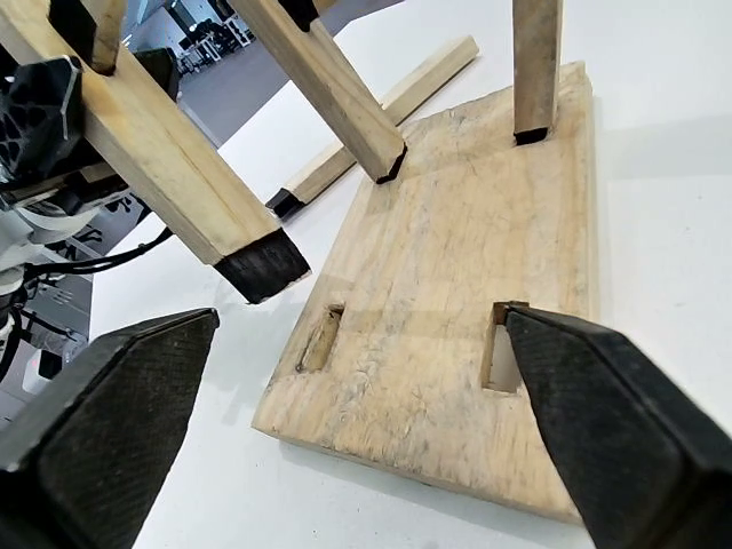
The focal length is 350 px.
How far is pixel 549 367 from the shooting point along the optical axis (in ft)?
0.25

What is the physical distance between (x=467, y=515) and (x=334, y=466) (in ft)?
0.21

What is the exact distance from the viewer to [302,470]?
17.6 centimetres

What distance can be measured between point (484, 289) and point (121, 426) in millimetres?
133

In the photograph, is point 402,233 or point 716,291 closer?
point 716,291

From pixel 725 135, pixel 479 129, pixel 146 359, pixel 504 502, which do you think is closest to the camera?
pixel 146 359

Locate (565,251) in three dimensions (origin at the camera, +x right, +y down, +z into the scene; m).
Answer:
(0.082, -0.018, 0.142)

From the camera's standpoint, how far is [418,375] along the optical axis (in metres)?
0.14

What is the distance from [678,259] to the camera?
138 mm

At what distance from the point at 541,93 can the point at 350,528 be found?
21.8cm

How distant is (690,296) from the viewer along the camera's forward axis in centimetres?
13.0

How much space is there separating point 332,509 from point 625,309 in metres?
0.15

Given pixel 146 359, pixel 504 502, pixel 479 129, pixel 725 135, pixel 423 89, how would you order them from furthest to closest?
pixel 423 89 → pixel 479 129 → pixel 725 135 → pixel 504 502 → pixel 146 359

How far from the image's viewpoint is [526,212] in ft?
0.53

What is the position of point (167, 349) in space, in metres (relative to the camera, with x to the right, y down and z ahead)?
(-0.043, 0.012, 0.077)

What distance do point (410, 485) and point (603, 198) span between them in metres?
0.16

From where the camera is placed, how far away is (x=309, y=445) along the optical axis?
0.16 metres

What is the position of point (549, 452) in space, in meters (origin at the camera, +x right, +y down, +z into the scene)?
(0.041, 0.035, 0.077)

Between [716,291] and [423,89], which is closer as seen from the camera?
[716,291]

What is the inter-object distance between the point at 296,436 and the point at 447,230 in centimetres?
12.7

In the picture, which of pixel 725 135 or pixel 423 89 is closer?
pixel 725 135

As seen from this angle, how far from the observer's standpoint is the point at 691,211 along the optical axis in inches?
5.73

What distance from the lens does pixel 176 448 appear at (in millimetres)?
79
